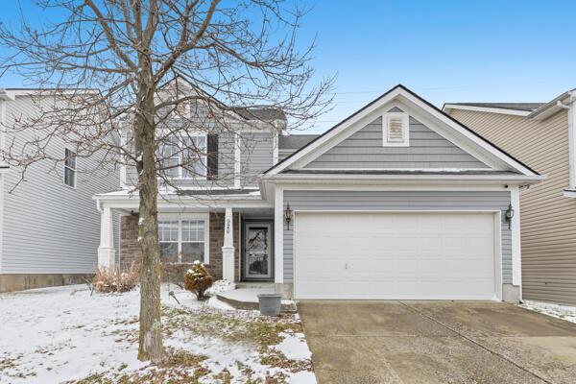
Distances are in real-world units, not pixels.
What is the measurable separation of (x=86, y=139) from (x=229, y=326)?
12.8 ft

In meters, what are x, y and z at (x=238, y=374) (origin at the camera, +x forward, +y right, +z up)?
(5.51, -0.58, -2.15)

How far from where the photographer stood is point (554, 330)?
770 cm

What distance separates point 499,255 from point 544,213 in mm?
4208

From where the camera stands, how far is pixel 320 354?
6211mm

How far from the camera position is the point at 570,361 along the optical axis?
601 cm

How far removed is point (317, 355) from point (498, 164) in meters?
6.87

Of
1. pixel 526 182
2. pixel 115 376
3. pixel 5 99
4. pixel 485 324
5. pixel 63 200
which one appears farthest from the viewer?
pixel 63 200

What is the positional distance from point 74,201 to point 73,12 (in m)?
12.0

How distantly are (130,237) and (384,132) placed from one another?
887 centimetres

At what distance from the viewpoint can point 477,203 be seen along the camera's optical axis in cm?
1045

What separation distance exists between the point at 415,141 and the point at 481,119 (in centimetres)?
731

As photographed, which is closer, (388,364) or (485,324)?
(388,364)

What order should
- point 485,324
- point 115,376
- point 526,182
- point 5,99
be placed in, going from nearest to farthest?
point 115,376 → point 485,324 → point 526,182 → point 5,99

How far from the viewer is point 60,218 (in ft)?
51.7

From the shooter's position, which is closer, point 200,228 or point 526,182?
point 526,182

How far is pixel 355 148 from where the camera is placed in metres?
10.8

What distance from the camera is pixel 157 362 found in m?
5.81

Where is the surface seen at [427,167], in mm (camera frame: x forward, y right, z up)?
(10750, 3210, 563)

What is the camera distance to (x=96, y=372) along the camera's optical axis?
5762mm

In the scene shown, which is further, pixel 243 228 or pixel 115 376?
pixel 243 228

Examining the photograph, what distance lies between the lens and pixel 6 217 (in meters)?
12.9

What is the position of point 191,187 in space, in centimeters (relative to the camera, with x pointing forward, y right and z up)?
(1470, -303, 14)
